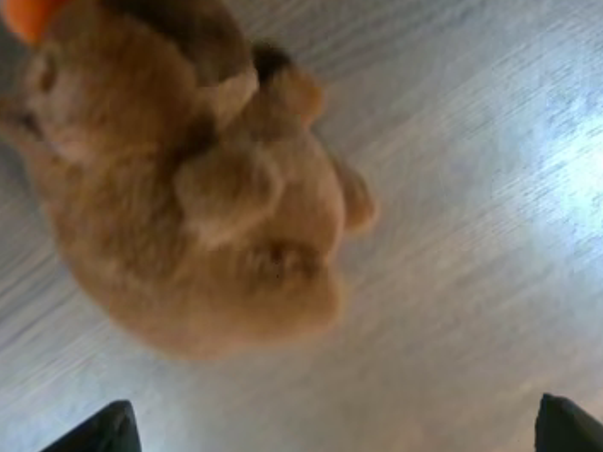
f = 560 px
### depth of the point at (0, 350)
26.0 cm.

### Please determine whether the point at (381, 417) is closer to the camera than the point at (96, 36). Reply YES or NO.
NO.

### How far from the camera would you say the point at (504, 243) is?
Estimated at 24.3 cm.

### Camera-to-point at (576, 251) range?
24.8 cm, roughly.

